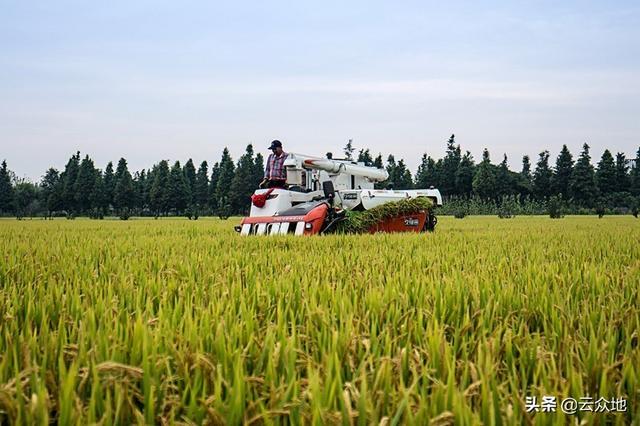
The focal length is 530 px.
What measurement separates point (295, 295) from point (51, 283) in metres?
1.51

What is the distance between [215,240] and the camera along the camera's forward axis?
8195mm

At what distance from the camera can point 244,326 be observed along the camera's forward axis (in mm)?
2045

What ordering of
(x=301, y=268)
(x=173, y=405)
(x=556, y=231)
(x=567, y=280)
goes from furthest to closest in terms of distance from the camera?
(x=556, y=231) → (x=301, y=268) → (x=567, y=280) → (x=173, y=405)

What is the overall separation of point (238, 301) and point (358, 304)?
62cm

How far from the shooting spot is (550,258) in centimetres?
520

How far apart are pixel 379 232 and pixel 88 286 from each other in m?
7.27

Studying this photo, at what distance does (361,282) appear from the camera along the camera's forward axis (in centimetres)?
327

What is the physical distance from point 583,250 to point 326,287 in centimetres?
420

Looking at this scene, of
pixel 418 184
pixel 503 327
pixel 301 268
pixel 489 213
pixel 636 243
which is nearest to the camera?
pixel 503 327

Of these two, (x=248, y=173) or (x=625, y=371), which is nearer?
(x=625, y=371)

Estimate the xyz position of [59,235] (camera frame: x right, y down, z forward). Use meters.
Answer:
(-5.18, 0.45, 10.47)

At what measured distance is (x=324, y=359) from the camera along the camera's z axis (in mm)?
1482

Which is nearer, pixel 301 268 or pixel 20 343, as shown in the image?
pixel 20 343

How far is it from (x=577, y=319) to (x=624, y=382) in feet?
2.83

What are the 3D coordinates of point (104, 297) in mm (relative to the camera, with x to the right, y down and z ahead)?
(-1151, 451, 2811)

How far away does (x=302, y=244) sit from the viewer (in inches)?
273

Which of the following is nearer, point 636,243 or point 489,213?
point 636,243

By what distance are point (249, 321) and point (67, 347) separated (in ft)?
2.03

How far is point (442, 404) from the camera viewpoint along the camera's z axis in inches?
46.4

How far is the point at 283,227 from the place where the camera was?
954cm

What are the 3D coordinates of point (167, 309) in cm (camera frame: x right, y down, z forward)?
(-70, 44, 241)

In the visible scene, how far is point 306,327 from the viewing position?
2.10 metres
